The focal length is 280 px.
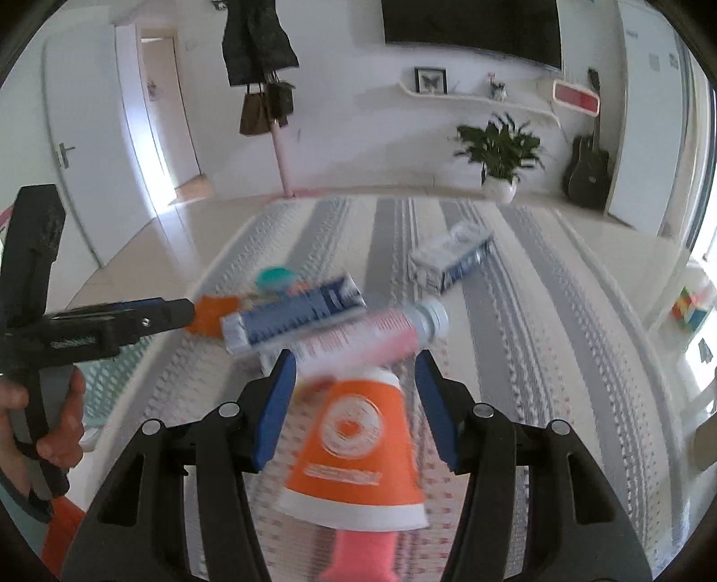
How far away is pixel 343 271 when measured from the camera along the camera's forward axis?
1.286ft

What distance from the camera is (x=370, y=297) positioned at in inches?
13.65

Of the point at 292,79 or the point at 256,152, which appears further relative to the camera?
the point at 256,152

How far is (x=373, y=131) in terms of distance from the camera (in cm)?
146.3

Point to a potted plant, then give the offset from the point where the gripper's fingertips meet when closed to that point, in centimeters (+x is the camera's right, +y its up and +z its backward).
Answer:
(498, 152), offset (71.4, 74.4, -102.4)

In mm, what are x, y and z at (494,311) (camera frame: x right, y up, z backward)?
(165, -24, -306)

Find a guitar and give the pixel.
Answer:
(587, 170)

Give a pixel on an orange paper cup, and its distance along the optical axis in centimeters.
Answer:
[354,448], 15.8 centimeters

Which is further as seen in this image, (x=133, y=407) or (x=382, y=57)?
(x=382, y=57)

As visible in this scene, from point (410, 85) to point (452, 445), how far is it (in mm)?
1707

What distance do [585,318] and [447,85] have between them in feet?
5.052

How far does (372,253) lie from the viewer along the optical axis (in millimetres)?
418

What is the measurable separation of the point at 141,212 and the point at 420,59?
7.821 feet

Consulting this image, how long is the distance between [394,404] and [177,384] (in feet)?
0.820

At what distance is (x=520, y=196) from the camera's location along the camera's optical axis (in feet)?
4.953

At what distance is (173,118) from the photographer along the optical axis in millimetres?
2199

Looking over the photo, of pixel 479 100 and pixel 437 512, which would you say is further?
pixel 479 100

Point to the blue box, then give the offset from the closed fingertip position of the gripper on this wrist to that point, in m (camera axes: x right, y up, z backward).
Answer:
(291, 318), offset (-0.061, 0.012, -0.117)

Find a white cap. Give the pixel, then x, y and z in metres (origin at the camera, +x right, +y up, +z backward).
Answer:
(436, 318), at (0.076, -0.027, -0.259)

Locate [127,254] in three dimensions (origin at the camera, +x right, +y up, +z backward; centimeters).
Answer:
(-166.3, 26.7, -147.3)

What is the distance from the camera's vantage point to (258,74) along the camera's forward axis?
38.38 inches

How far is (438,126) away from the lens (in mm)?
1382
